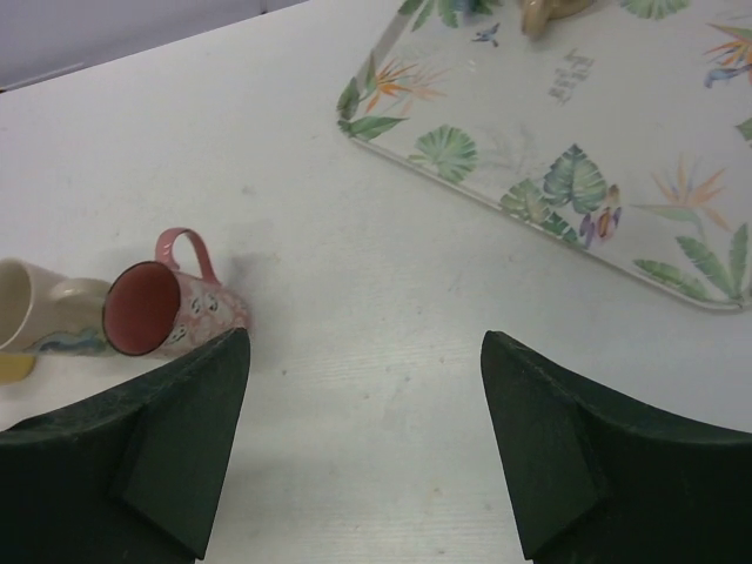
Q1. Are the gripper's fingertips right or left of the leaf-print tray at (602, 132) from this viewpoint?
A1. left

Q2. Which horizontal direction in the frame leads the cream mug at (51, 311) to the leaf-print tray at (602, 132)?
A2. right

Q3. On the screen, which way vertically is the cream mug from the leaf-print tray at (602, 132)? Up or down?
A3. down

